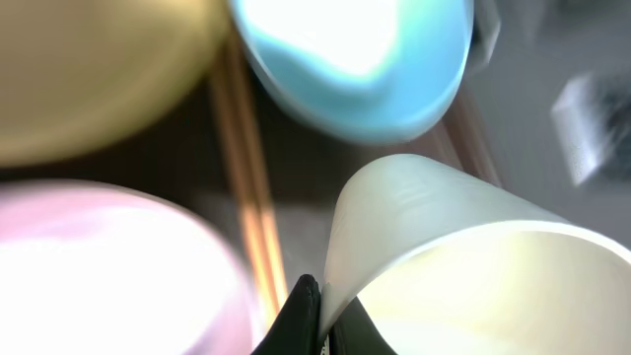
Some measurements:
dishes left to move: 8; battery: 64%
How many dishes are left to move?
8 dishes
How far back from the lens is point (142, 210), in cm? Reply in plain English.
Looks like 15.1 centimetres.
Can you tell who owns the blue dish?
No, the photo doesn't show who it belongs to.
From the camera, how far is point (335, 323), in cm? Reply in plain English.
Roughly 6.6 centimetres.
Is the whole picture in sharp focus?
No, much of it is blurry, especially the things away from the gripper.
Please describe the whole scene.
A black gripper tip at the bottom is right by the rim of a pale, off-white container. Around it are a blue dish at the top, a pale pink item at the lower left and a tan, rounded item at the upper left. They are on a dark surface, with a thin orange-brown strip running between them.
How far would I have to move to get from the light blue bowl at (365, 68) to the point at (463, 257) in a straight line, in cm? Reply in plain English.
I'd say 12.0 centimetres.
I want to know how far the point at (463, 257) is from the camera. Measure in cm. Reply in plain English.
I'd say 13.9 centimetres.
